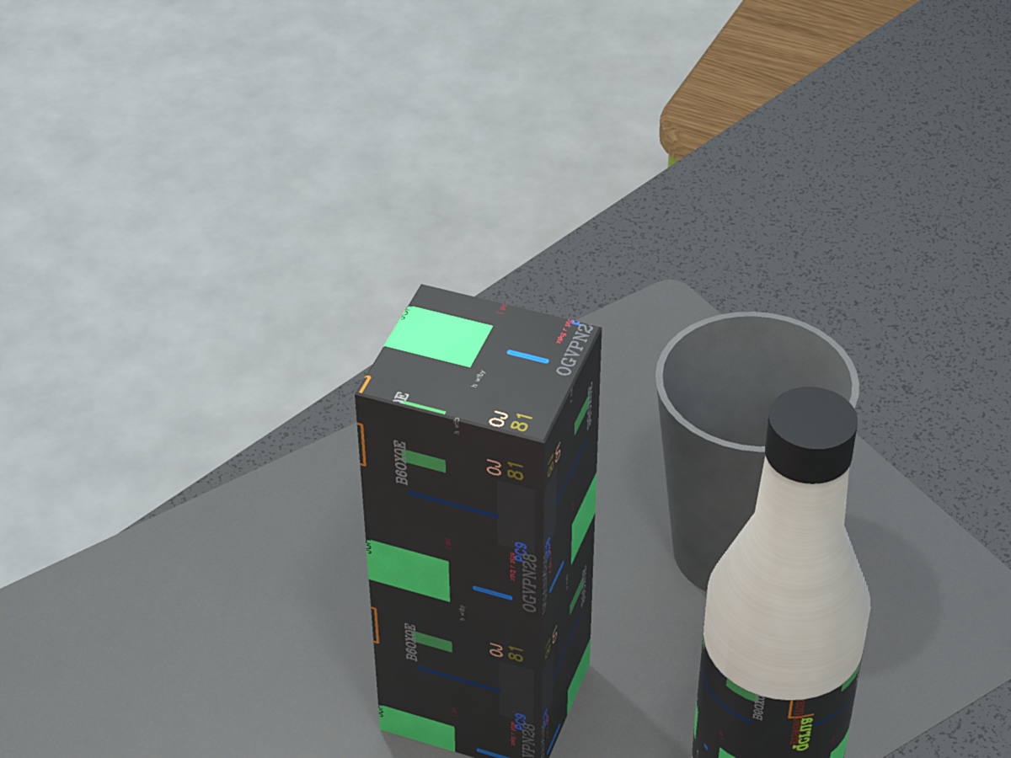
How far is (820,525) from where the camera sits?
2.370 feet

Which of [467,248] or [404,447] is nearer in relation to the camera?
[404,447]

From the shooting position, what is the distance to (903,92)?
1.232 metres

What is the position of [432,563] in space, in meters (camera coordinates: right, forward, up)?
(-0.028, 0.808, -0.072)

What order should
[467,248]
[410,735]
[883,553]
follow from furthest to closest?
1. [467,248]
2. [883,553]
3. [410,735]

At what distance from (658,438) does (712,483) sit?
0.136 meters

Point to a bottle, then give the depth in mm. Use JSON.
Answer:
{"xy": [788, 599], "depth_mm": 739}

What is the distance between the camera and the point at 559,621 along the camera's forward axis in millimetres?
839

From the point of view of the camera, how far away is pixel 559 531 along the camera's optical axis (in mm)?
799

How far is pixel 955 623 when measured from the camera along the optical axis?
0.939 metres

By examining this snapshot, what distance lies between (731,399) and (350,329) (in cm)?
132.2

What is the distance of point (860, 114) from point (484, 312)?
0.495 m

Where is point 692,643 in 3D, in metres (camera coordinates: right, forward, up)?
(0.083, 0.931, -0.118)

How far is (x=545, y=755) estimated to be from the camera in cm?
87.7

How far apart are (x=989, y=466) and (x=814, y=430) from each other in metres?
0.336

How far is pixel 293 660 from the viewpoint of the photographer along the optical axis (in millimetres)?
925

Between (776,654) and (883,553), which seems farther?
(883,553)

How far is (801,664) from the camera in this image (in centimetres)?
75.1
